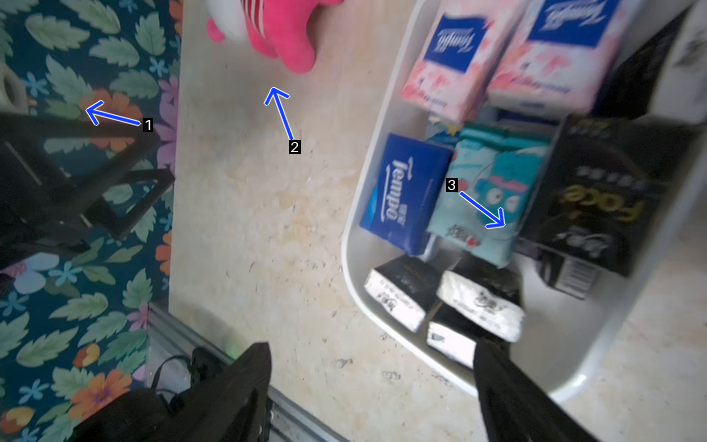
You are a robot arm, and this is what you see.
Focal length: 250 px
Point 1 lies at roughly 43cm from the camera.
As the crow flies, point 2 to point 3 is 32cm.
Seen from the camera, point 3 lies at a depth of 14cm.
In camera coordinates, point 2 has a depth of 33cm.
